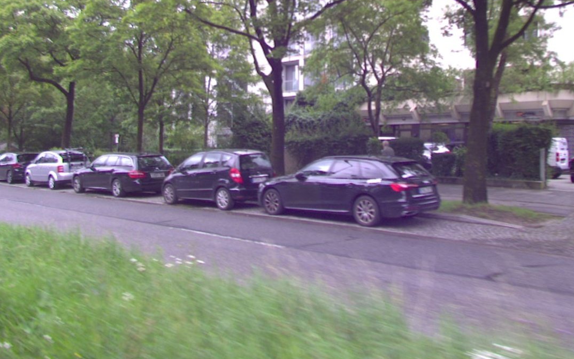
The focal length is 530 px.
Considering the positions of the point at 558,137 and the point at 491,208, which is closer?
the point at 491,208

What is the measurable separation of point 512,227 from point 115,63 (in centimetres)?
2033

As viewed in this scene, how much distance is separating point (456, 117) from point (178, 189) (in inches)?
764

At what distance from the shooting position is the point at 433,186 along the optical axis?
36.7 ft

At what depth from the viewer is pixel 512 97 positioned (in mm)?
27431

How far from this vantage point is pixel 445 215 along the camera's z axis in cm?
1205

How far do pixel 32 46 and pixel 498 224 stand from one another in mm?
21990

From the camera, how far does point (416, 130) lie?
3252cm

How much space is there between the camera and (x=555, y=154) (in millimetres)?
18550

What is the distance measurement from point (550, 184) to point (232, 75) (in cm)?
2215

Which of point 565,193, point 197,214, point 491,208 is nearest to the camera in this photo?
point 491,208

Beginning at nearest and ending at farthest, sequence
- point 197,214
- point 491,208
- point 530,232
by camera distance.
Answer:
1. point 530,232
2. point 491,208
3. point 197,214

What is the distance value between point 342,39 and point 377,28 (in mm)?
1598

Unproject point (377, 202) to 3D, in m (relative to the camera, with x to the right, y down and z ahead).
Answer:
(1.88, 0.45, 11.00)

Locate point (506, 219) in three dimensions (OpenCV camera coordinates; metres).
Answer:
(4.87, 0.85, 11.70)

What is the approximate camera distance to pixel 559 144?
18698 mm

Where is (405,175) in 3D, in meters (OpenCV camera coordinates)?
(2.42, -0.08, 10.77)

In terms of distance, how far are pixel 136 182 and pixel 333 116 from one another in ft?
35.9

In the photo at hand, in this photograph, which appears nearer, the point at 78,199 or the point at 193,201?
the point at 193,201

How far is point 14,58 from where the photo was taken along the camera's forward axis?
23456 mm

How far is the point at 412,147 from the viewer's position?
21.6m

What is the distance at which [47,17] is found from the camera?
1055 inches

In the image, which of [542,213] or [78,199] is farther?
[78,199]
